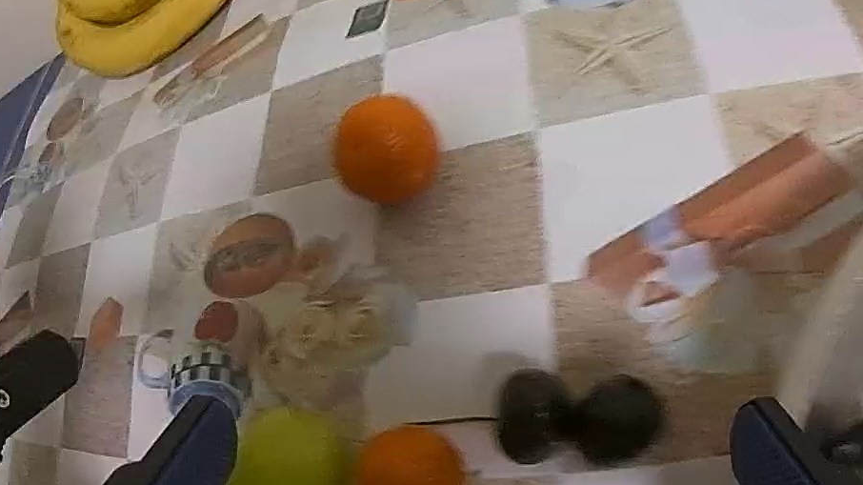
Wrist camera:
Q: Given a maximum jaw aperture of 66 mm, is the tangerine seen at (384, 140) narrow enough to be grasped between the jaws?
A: yes
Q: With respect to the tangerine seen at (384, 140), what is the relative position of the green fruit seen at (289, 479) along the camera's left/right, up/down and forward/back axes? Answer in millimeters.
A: left: 24 mm, then down: 106 mm, then back: 42 mm
